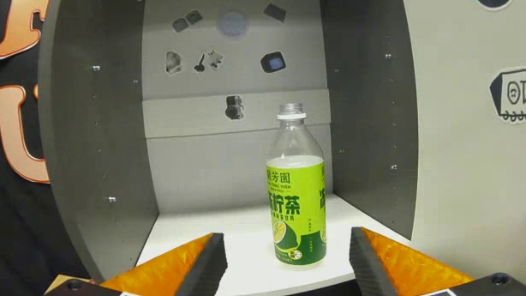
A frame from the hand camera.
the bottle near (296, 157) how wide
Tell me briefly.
The breadth of the bottle near (296, 157) is about 56 millimeters.
